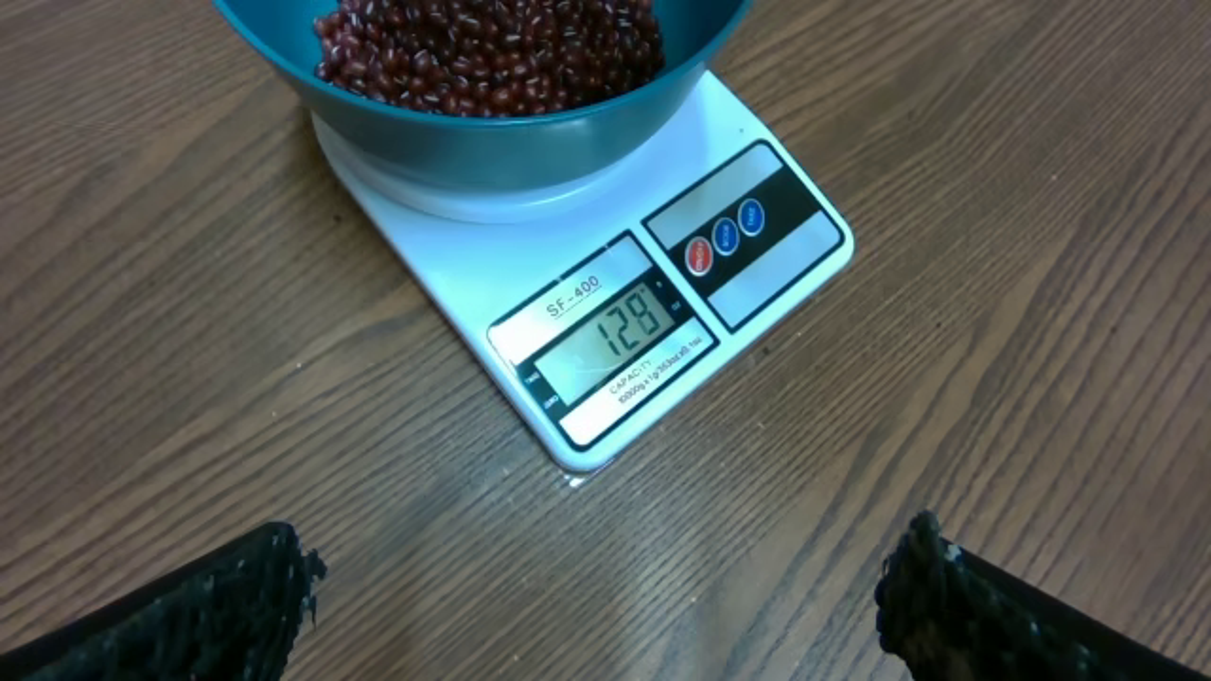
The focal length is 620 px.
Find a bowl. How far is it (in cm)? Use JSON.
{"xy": [464, 154], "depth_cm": 16.9}
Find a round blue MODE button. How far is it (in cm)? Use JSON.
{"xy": [750, 209], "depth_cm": 24.6}
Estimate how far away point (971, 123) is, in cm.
29.6
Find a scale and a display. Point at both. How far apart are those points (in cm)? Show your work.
Scale: at (608, 280), depth: about 22.9 cm
Display: at (625, 328), depth: about 22.6 cm
Gap across the image: about 1.9 cm
Depth gap = 22.9 - 22.6 = 0.3 cm
Straight-line distance = sqrt(gap across the image^2 + depth gap^2) = sqrt(1.9^2 + 0.3^2) = 1.9 cm
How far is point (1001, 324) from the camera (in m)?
0.262
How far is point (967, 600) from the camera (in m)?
0.078
